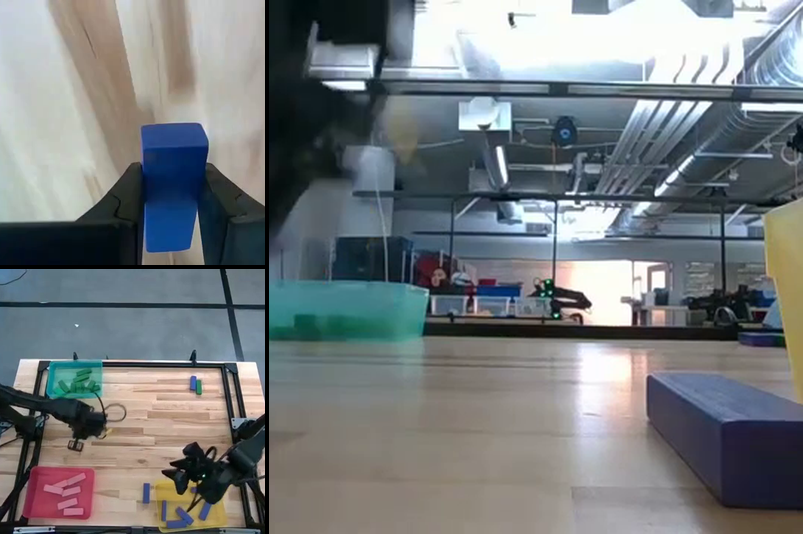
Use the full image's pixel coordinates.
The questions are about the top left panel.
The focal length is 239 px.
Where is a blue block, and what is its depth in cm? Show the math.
Position in the image: (173, 180)
Edges: (144, 188), (202, 186)
Size in the image = √((202 − 144)² + (188 − 186)²) = 58 px
Physical size ≈ 2.0 cm
Depth = focal length × physical size ÷ size in the image = 239 × 2.0 ÷ 58 = 8.2 cm
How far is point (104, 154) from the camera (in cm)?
18.4
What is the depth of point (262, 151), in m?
0.181
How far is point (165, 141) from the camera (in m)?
0.081
